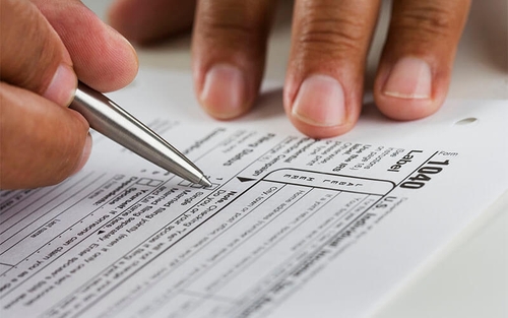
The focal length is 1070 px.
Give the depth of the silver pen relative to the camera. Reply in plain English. In camera coordinates, the silver pen has a depth of 10.1 inches.
